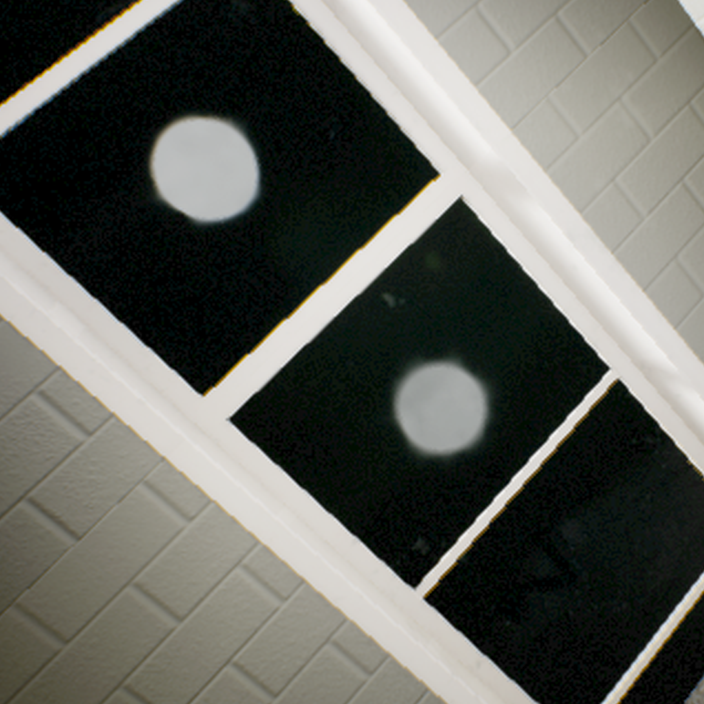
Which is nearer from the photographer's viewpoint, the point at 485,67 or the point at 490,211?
the point at 485,67

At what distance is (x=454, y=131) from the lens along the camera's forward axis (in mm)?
2159

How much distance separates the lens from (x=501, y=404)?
229cm

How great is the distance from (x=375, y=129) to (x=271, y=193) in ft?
1.25

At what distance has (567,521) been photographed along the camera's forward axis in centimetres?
231

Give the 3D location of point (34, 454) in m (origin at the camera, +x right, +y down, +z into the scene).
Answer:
(-0.75, 0.26, 1.91)

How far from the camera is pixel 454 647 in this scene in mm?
2219

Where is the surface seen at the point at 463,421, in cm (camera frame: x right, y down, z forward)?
(37, 23, 227)

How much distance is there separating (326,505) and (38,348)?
2.86 ft

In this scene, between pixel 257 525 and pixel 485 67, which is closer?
pixel 257 525

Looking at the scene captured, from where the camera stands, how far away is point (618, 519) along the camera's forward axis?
7.69 feet

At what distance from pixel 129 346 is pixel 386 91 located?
106 centimetres

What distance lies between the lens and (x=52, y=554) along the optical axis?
1908 mm

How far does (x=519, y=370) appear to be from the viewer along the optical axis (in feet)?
7.54

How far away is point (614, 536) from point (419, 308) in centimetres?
105

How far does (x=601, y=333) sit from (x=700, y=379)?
0.37 m

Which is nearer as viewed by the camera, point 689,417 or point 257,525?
point 257,525

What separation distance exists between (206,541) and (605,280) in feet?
4.54

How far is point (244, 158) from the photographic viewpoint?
2181mm

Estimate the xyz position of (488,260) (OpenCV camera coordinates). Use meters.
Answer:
(0.46, -0.30, 2.29)

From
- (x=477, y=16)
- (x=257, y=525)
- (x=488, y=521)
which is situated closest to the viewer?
(x=257, y=525)

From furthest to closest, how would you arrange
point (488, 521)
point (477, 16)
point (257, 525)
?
point (488, 521)
point (477, 16)
point (257, 525)

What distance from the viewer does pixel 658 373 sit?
226cm
